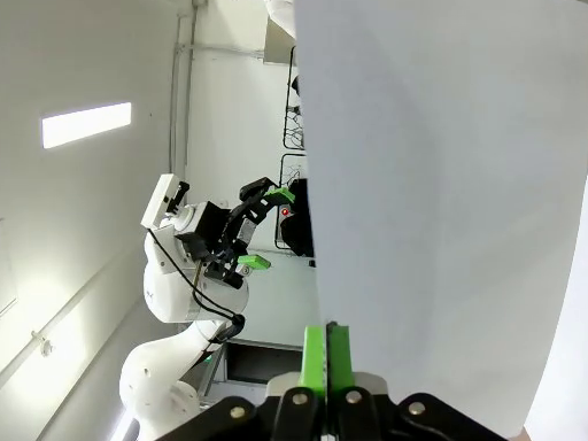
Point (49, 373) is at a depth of 2.18 m.
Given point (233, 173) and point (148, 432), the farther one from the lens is point (233, 173).
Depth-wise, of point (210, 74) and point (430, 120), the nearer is point (430, 120).
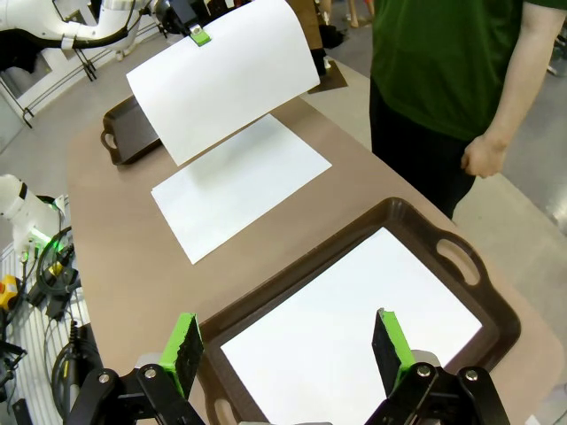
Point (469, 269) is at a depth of 0.40 m.
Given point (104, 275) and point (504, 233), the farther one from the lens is point (504, 233).
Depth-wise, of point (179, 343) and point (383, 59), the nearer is point (179, 343).
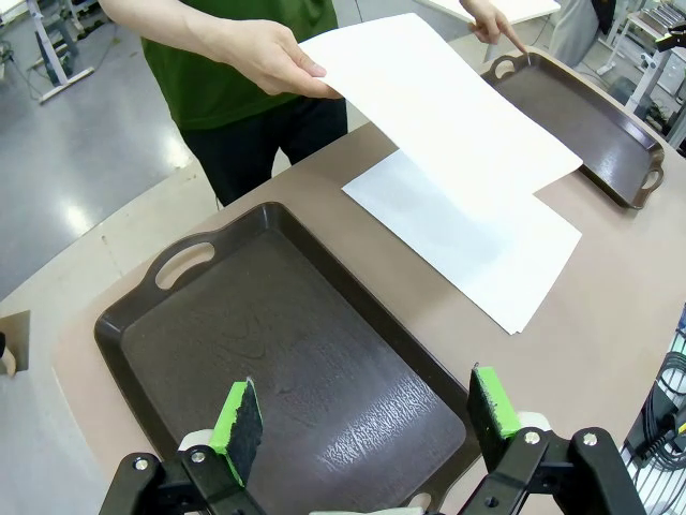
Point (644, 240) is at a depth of 0.52 m.
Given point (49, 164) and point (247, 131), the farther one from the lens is point (49, 164).
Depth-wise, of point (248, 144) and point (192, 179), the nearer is point (248, 144).
